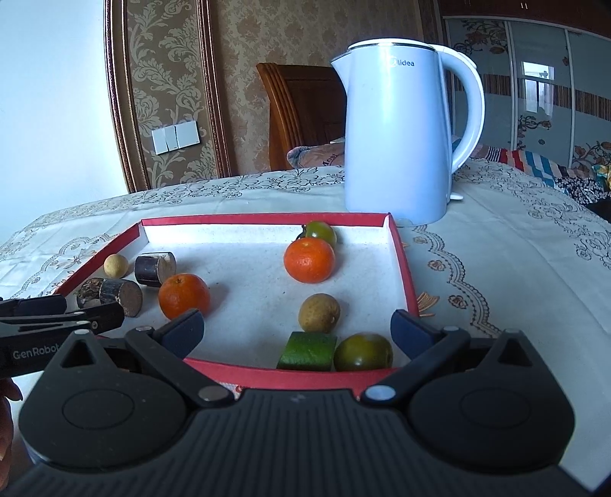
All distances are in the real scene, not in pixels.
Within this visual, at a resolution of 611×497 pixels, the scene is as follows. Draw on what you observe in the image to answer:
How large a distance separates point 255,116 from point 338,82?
521mm

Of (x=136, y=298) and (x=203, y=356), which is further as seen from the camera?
(x=136, y=298)

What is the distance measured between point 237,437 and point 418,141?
0.338 meters

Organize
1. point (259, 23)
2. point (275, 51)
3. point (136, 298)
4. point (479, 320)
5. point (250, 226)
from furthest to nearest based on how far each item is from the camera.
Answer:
point (275, 51), point (259, 23), point (250, 226), point (136, 298), point (479, 320)

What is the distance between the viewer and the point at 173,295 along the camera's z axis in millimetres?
204

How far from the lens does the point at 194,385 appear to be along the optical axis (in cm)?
5.8

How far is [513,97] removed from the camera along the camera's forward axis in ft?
7.088

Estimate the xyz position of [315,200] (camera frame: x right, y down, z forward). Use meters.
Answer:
(0.029, -0.062, 0.431)

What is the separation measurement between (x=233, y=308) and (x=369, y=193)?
222mm

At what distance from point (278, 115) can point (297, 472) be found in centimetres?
121.4

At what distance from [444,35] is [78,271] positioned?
12.478 ft

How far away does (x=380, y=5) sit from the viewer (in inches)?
58.57

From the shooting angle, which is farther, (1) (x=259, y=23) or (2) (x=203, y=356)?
(1) (x=259, y=23)

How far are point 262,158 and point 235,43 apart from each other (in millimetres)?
545

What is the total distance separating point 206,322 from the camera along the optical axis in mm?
214

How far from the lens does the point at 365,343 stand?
0.146 m

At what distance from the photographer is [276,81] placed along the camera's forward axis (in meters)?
1.079

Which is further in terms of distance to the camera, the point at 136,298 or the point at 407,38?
the point at 407,38

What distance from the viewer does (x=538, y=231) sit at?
28.0cm

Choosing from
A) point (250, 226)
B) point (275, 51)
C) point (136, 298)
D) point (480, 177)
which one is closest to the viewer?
point (136, 298)

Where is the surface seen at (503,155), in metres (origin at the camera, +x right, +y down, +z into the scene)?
(1.497, -0.622, 1.589)

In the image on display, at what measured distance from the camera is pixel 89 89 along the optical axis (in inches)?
25.88

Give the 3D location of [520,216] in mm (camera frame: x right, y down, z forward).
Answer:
(328, -37, 321)
